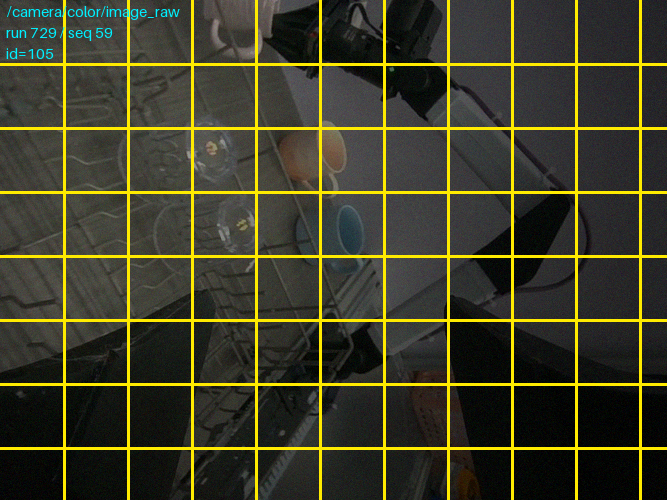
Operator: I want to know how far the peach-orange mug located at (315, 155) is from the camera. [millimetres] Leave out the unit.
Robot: 663
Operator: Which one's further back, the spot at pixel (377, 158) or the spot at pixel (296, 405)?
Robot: spot at pixel (377, 158)
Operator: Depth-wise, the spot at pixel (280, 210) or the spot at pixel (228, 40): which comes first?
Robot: spot at pixel (228, 40)
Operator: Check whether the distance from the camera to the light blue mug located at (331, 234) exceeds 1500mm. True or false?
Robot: False
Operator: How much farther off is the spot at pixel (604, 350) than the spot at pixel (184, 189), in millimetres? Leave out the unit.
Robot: 383
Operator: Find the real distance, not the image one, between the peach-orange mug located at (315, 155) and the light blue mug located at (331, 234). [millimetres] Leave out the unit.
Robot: 132
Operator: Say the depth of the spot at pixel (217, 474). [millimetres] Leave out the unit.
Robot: 511
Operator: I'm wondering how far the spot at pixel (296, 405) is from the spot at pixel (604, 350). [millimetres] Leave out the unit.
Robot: 619
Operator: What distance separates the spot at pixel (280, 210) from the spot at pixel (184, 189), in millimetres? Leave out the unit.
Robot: 281
